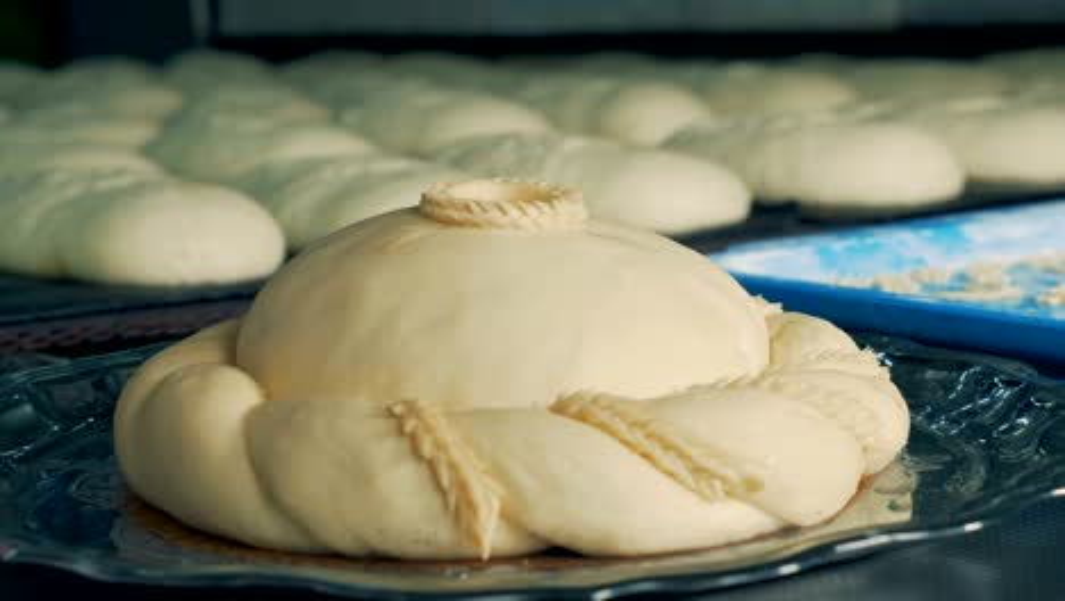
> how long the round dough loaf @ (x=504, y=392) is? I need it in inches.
10.3 inches
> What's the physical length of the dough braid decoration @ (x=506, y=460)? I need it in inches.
10.0 inches
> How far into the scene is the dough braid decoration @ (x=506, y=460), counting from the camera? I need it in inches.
33.3 inches
